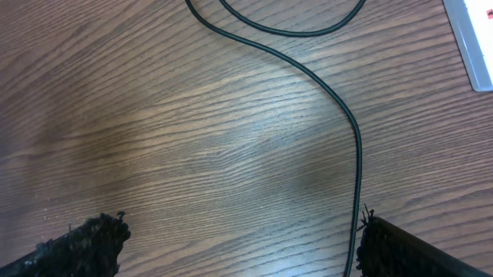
- How far away along the pointing direction is the white adapter from the gripper fingertips? Use a full sentence.
- Counting only the direction the gripper points, the white adapter is ahead of the jaw tips by 15.0 cm.
- Is the white adapter located at the right of the gripper, in this picture? (Y/N)
- Y
- Please tell me how far I should go up or down in the tool frame to center on the white adapter. Use a full sentence.
- In the end effector frame, the vertical misalignment between the approach axis and the white adapter is 7.9 cm up.
